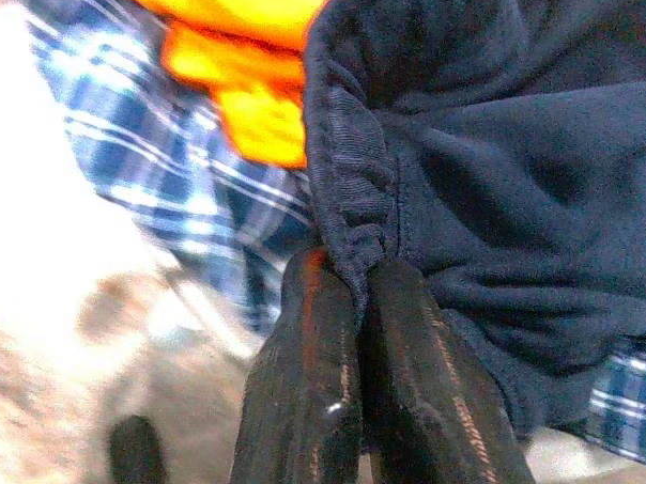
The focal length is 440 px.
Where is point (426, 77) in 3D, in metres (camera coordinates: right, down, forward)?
(0.027, -0.042, 0.111)

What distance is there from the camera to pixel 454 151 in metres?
0.10

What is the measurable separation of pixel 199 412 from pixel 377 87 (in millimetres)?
606

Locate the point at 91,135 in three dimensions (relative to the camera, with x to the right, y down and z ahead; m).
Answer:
(-0.064, -0.030, 0.120)

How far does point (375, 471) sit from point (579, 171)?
0.08m

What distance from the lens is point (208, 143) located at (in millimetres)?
122

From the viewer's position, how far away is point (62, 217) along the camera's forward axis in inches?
24.16

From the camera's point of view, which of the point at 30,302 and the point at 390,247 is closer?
the point at 390,247

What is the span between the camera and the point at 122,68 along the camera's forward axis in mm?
128

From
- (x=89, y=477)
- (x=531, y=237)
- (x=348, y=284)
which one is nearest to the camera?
(x=348, y=284)

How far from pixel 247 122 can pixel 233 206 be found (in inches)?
0.92

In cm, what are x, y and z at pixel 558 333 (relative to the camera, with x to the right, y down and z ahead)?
(5.5, 2.1, 10.0)

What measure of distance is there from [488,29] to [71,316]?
0.64 metres

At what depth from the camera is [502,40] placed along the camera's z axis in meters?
0.11

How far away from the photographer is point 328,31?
0.08 metres

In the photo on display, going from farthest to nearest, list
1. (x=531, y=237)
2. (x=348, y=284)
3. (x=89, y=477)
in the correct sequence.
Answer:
(x=89, y=477) → (x=531, y=237) → (x=348, y=284)

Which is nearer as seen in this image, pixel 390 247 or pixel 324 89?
pixel 324 89

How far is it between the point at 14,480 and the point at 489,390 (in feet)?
2.31

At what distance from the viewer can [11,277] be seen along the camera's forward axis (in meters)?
0.58

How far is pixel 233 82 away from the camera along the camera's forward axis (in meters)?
0.11

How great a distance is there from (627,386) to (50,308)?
2.164 ft

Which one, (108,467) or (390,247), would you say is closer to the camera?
(390,247)

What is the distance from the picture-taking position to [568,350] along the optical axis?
0.331 ft
